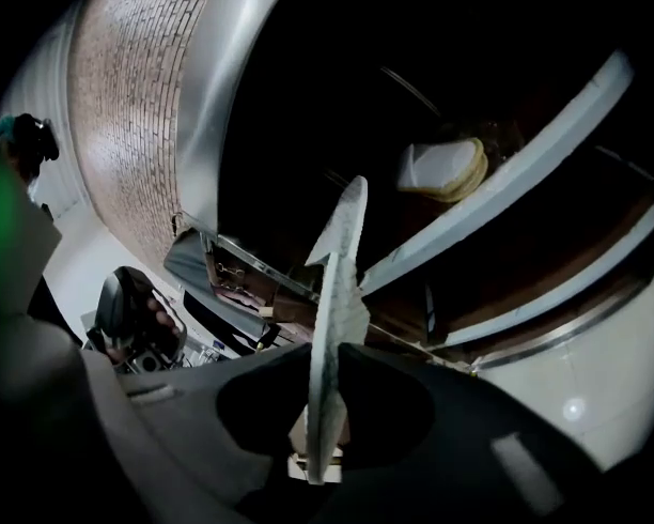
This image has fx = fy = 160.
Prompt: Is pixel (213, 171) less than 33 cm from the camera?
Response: Yep

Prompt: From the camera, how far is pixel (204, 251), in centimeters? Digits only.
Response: 28.5

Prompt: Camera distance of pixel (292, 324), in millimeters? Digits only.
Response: 340

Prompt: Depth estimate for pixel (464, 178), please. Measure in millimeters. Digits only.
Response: 127

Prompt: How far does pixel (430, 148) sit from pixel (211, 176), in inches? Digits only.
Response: 11.5

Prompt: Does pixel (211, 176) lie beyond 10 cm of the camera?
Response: Yep

